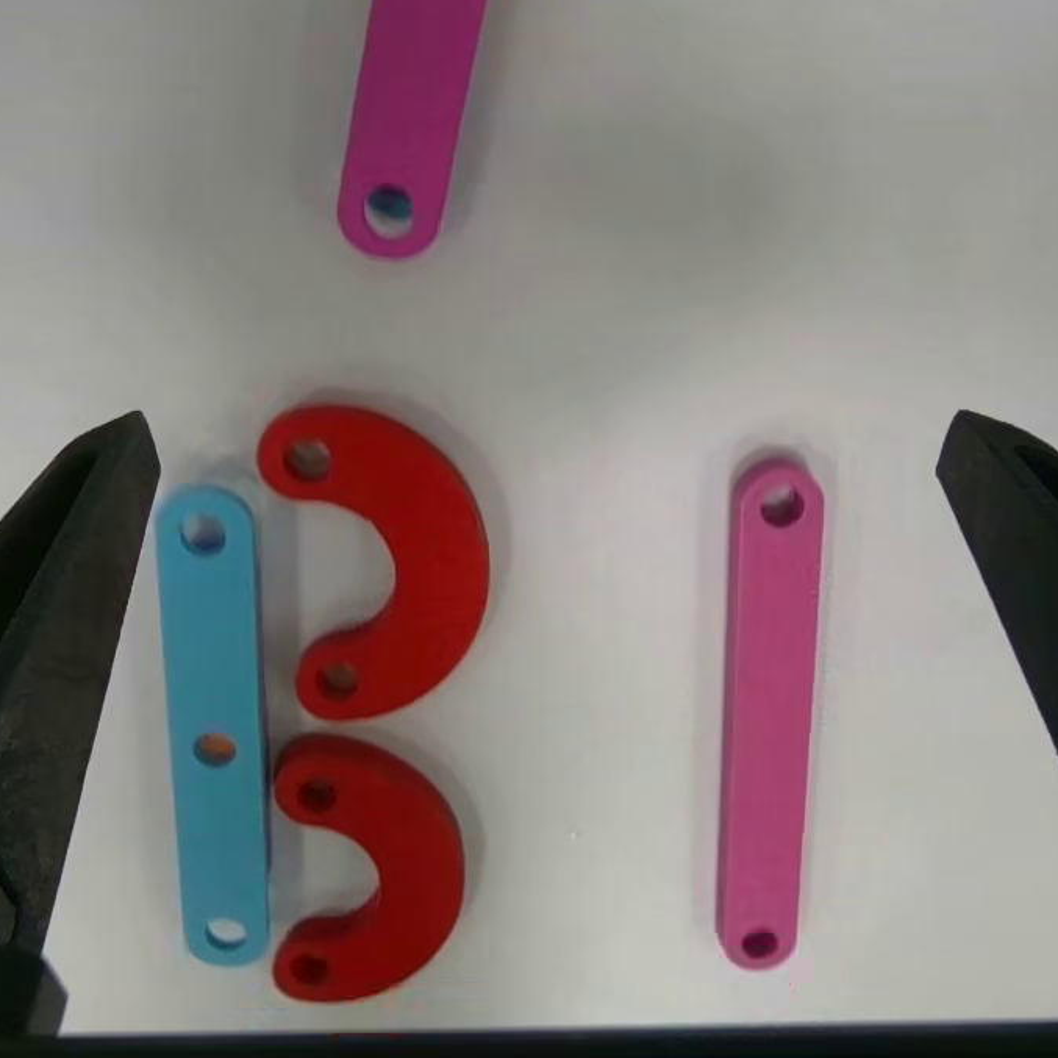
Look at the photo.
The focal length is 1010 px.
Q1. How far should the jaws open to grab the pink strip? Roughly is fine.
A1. 2 cm.

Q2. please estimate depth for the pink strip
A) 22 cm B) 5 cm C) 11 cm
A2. A

